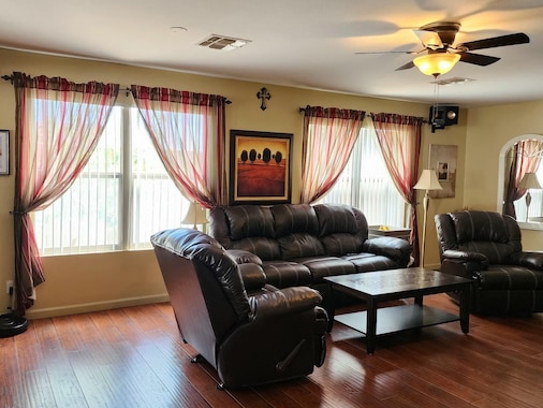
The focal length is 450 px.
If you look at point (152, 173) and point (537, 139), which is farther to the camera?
point (537, 139)

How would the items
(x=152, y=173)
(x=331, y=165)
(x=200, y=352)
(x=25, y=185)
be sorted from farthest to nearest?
(x=331, y=165) → (x=152, y=173) → (x=25, y=185) → (x=200, y=352)

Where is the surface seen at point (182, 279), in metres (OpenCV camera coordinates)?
(-0.59, 0.50, 2.98)

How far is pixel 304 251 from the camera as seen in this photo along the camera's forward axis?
5.11 metres

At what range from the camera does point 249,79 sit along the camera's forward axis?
5256 mm

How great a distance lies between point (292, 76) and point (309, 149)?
1053 millimetres

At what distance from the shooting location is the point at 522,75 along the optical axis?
478cm

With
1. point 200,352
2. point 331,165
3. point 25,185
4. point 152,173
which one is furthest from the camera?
point 331,165

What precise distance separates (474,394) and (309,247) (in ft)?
7.96

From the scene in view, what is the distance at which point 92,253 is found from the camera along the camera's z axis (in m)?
4.46

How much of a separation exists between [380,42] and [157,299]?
3354 millimetres

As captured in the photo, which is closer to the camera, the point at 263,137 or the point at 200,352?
the point at 200,352

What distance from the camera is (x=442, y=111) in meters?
6.77

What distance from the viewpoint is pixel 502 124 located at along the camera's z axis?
6832 mm

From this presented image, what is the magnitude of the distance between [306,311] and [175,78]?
9.88ft

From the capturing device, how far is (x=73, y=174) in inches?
166

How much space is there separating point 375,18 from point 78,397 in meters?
3.13

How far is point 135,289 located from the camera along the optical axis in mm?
4713

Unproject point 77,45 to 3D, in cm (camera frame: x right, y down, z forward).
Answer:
(-169, -138, 382)

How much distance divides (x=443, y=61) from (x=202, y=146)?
2.65m

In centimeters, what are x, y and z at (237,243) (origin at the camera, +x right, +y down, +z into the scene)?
(-36, 42, 482)

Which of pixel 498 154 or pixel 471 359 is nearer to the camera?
pixel 471 359

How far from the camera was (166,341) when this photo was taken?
373 cm
